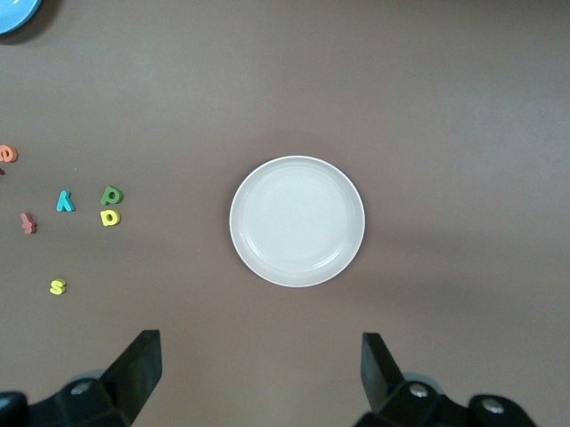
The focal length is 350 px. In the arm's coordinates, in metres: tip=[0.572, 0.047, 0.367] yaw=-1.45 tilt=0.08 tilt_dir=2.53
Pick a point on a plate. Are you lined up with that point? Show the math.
Plate: at (297, 209)
Where the gripper would land: (290, 211)
Error right in the picture: about 0.010 m
Error up in the picture: about 0.003 m
Picture right, in the arm's axes = (cos(yaw), sin(yaw)) = (cos(-1.45), sin(-1.45)) = (0.121, -0.993)
Picture up, in the arm's axes = (-sin(yaw), cos(yaw)) = (0.993, 0.121)
Move = error right * picture right + error up * picture up = 0.010 * (0.121, -0.993) + 0.003 * (0.993, 0.121) = (0.004, -0.010) m
Goal = tip + move = (0.572, 0.047) + (0.004, -0.010) = (0.576, 0.037) m
Distance to move = sqrt(0.004^2 + (-0.010)^2) = 0.011 m
Lined up (within 0.02 m)? 0.011 < 0.02, so yes
